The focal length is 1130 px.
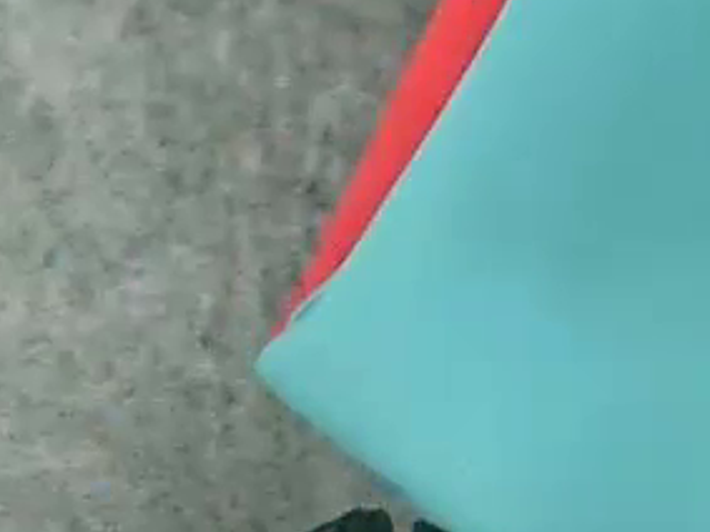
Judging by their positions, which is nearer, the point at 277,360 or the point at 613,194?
the point at 613,194

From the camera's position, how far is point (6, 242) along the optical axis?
227 millimetres

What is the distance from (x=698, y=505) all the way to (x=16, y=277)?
0.140m

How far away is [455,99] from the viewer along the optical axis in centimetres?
15.1

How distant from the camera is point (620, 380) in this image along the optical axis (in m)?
0.152

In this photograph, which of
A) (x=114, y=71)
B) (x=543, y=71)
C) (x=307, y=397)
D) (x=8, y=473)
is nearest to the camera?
(x=543, y=71)

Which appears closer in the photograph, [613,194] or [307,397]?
[613,194]

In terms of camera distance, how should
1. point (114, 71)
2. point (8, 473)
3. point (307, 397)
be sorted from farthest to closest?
point (8, 473) → point (114, 71) → point (307, 397)

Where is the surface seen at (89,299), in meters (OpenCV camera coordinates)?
(-0.052, 0.007, 0.229)

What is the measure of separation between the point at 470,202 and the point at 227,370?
9.4 centimetres

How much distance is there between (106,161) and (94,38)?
22 mm

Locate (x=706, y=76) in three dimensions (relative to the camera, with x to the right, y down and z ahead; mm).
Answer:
(44, -24, 141)

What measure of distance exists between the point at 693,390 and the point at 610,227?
0.025 meters

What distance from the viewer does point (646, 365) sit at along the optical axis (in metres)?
0.150

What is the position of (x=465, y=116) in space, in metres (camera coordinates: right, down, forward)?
(0.015, -0.020, 0.151)

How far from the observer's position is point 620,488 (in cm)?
15.5

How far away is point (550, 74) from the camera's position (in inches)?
5.75

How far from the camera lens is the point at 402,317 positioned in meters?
0.159

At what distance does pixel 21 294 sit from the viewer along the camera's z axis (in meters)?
0.230

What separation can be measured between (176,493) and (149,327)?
1.46 inches

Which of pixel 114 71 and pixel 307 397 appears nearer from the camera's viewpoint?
pixel 307 397

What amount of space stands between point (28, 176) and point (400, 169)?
84mm

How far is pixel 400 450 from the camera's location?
0.164 meters
